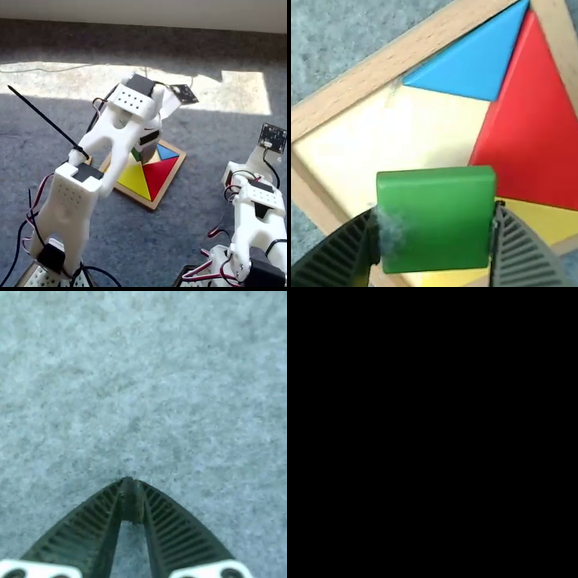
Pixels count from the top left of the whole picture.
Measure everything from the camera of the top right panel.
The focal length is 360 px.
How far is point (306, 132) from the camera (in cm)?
13.4
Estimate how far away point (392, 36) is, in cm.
12.6
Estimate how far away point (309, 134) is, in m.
0.140
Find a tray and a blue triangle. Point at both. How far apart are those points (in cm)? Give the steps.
Tray: at (386, 73), depth ~ 12.4 cm
Blue triangle: at (475, 56), depth ~ 12.1 cm
Gap across the image ~ 3.0 cm
Depth gap = 12.4 - 12.1 = 0.3 cm
Distance = sqrt(gap across the image**2 + depth gap**2) = sqrt(3.0**2 + 0.3**2) = 3.0 cm
